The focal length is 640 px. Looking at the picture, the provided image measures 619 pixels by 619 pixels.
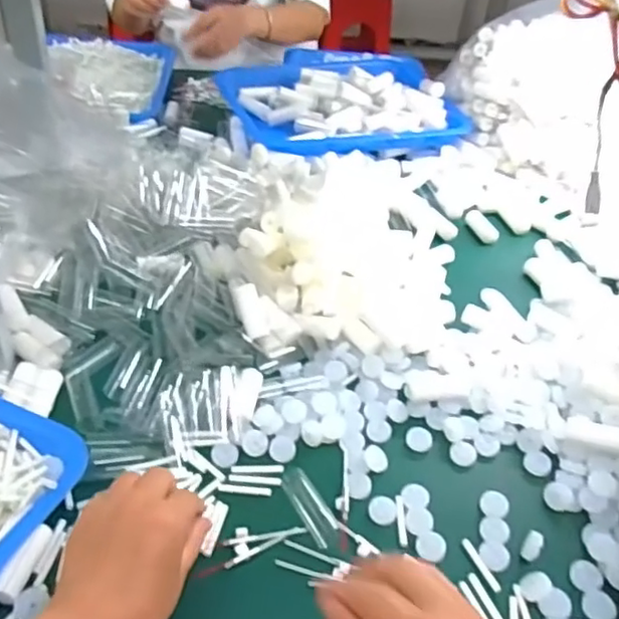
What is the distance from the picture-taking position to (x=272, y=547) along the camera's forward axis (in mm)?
451

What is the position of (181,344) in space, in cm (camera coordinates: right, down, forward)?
(-11.5, 3.1, 57.0)

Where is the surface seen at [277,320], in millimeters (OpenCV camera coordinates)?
(-29, 10, 590)

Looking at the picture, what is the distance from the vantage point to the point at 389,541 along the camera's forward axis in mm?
464

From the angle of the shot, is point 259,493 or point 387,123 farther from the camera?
point 387,123

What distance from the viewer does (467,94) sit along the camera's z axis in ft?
3.048

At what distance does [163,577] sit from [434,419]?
0.275 m

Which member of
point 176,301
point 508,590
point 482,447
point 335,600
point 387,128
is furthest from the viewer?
point 387,128

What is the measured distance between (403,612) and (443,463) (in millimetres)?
223

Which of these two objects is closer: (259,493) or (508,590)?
(508,590)

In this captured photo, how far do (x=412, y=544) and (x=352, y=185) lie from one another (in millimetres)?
458

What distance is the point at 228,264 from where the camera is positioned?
0.680 meters

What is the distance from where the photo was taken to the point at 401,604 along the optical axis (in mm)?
312

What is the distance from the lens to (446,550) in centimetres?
45.8

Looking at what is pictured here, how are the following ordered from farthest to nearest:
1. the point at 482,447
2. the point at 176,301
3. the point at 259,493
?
the point at 176,301 > the point at 482,447 > the point at 259,493

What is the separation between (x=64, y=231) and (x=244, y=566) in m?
0.428

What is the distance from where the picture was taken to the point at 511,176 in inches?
34.88

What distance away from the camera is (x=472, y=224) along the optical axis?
808 mm

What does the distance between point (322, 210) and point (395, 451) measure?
294mm

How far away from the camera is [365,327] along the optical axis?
1.936ft

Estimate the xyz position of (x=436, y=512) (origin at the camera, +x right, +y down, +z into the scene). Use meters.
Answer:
(0.097, 0.155, 0.485)

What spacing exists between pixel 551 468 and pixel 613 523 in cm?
5.9

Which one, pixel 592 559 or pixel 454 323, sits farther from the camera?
pixel 454 323
